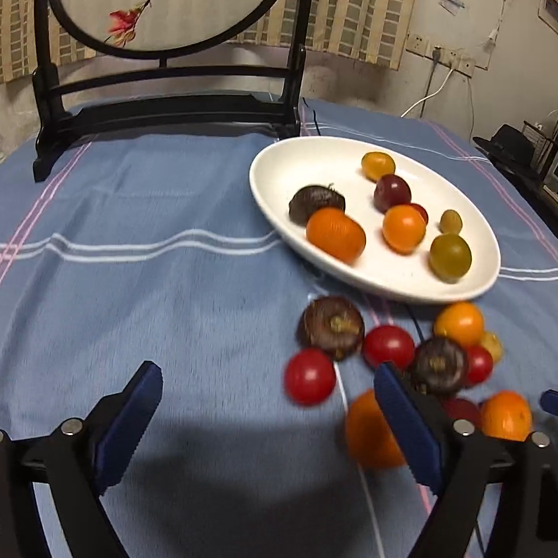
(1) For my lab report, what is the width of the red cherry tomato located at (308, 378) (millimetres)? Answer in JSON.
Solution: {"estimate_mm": 27}
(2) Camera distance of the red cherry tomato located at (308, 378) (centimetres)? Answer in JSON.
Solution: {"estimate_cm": 15.0}
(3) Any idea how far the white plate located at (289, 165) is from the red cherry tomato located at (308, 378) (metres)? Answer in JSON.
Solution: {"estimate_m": 0.235}
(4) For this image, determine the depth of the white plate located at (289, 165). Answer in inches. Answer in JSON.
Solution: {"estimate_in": 12.0}
